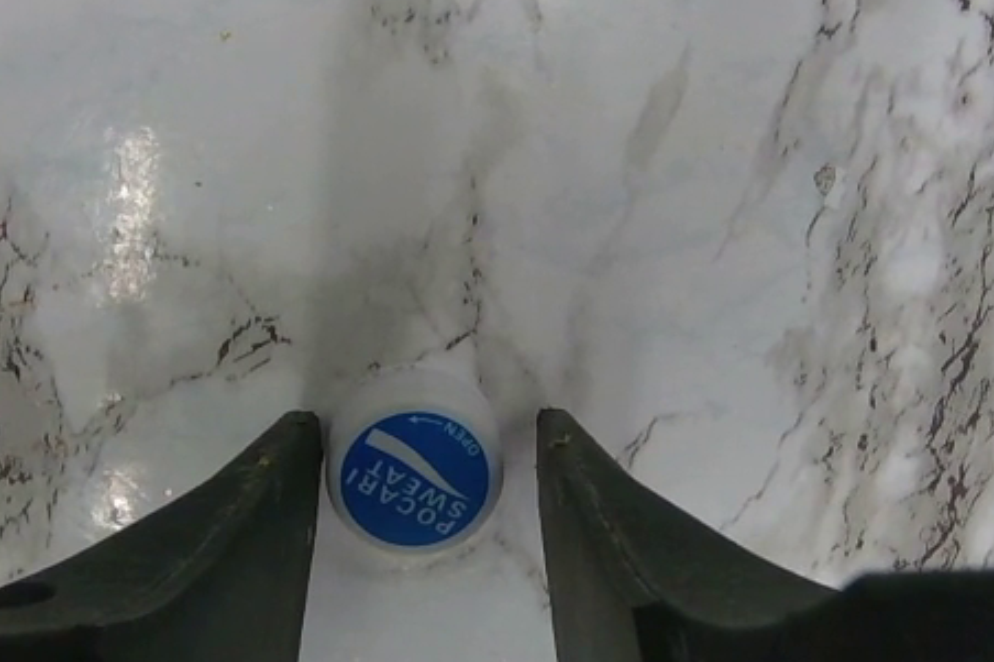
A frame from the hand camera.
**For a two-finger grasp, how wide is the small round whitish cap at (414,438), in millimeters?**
Something like 28mm.

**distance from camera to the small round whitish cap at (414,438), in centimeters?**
It's 13.8cm away.

